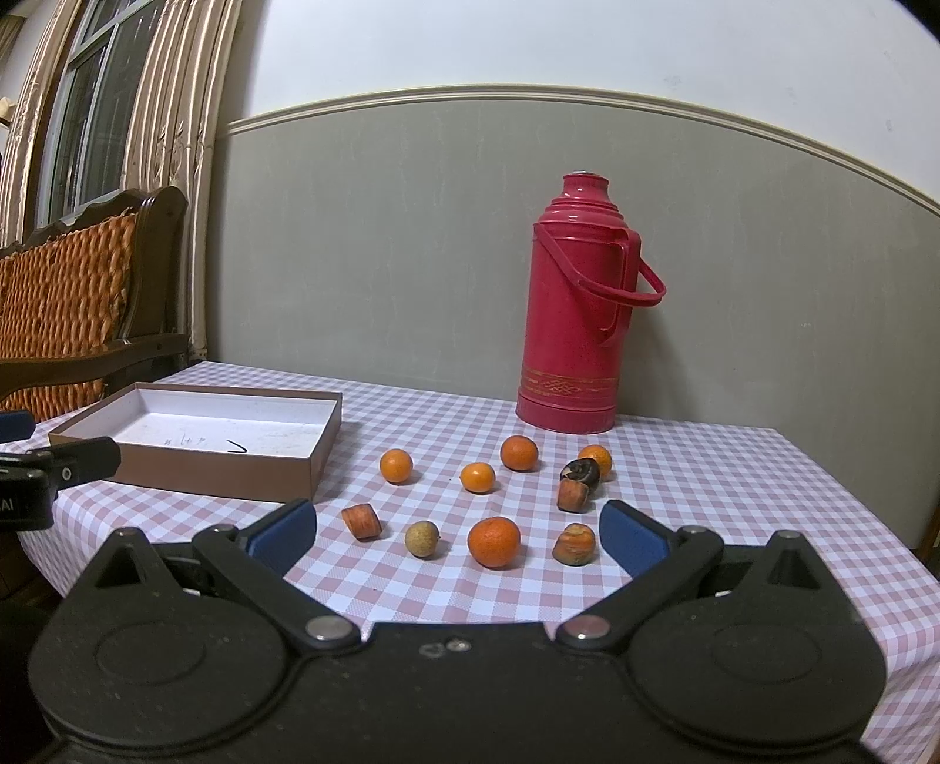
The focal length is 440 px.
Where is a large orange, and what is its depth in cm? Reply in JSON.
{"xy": [396, 465], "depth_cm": 42.1}
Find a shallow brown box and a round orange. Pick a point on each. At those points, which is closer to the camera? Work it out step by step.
Shallow brown box: pixel (259, 444), depth ≈ 48.2 cm
Round orange: pixel (494, 539), depth ≈ 29.8 cm
Depths: 29.8 < 48.2
Closer: round orange
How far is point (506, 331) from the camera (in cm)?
74.7
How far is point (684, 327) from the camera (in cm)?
66.8
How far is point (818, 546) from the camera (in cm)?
30.2
